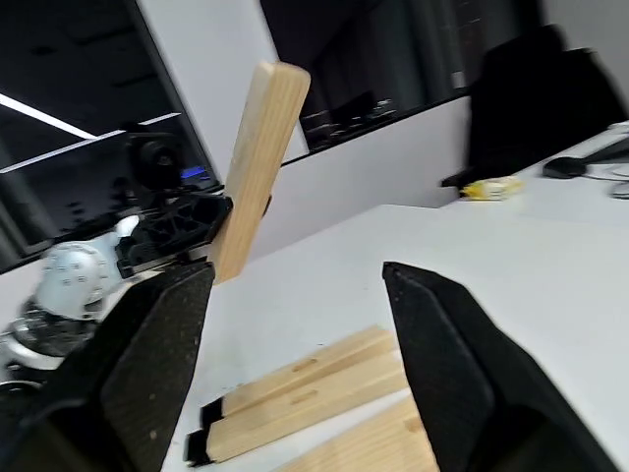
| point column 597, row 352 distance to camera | 0.256 metres. |
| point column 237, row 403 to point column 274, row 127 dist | 0.291 metres. |
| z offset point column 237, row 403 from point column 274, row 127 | 0.139 metres. |
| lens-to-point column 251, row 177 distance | 0.208 metres. |
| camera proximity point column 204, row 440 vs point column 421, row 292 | Point column 421, row 292. |
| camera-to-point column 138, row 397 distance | 0.061 metres. |
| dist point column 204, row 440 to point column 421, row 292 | 0.325 metres. |
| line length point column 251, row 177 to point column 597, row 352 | 0.326 metres. |
